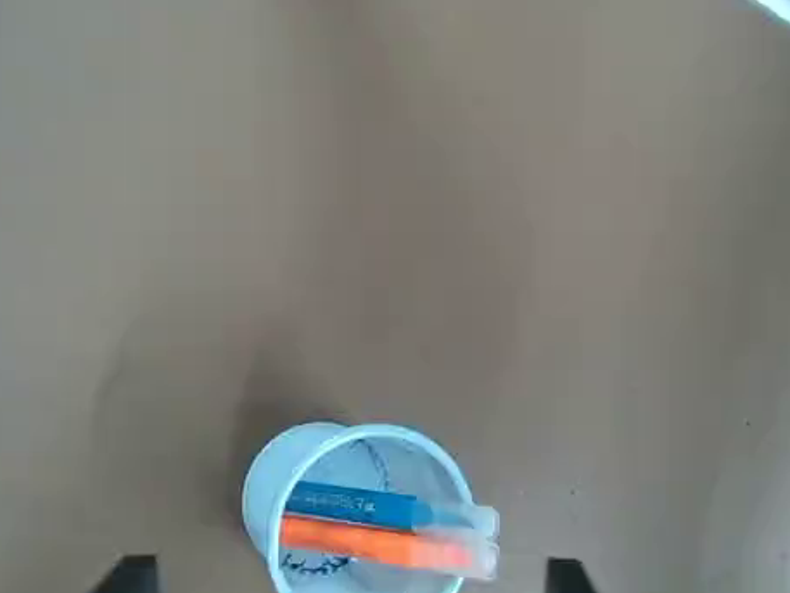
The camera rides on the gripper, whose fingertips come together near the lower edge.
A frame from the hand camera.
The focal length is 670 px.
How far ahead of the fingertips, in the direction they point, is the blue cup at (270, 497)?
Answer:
It's 11.8 centimeters.
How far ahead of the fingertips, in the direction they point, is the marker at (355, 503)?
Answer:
It's 13.3 centimeters.
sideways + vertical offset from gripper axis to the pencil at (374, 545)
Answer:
You'd move 0.1 centimeters left and 4.3 centimeters down.
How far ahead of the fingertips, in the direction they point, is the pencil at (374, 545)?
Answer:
It's 11.3 centimeters.
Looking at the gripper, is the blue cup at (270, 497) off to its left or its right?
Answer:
Left, no doubt.
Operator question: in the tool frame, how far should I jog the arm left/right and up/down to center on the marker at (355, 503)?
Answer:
It's 1.0 centimeters left and 3.3 centimeters down in the gripper's frame.
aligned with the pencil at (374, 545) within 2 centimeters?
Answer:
No.
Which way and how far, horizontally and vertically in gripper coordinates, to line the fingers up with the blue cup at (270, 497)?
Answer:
It's 4.4 centimeters left and 2.4 centimeters down.
